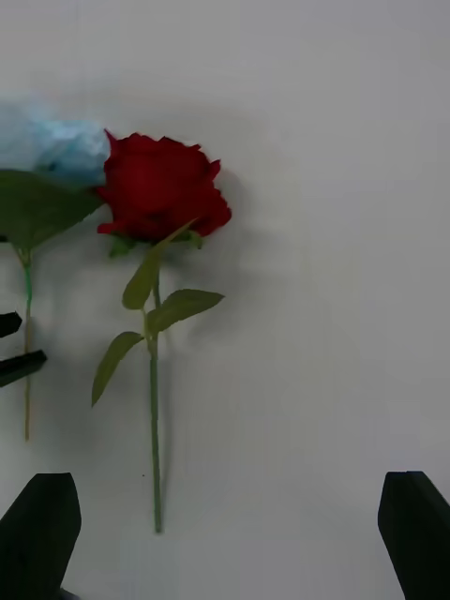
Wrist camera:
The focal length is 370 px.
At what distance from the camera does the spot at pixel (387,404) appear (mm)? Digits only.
241
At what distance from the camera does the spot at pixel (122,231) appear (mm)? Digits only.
226
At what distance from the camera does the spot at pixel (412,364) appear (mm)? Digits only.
234
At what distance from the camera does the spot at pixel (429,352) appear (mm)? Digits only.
230
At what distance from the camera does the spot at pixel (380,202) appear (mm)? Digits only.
230
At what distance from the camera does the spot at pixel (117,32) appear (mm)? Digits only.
274
